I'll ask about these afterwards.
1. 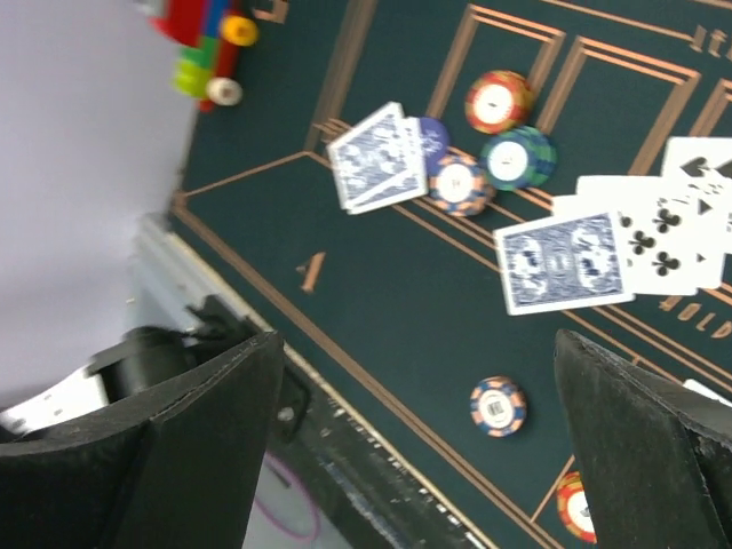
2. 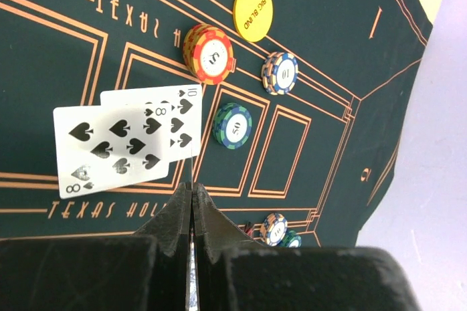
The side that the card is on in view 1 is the right.
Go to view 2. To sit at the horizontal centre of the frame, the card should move right.
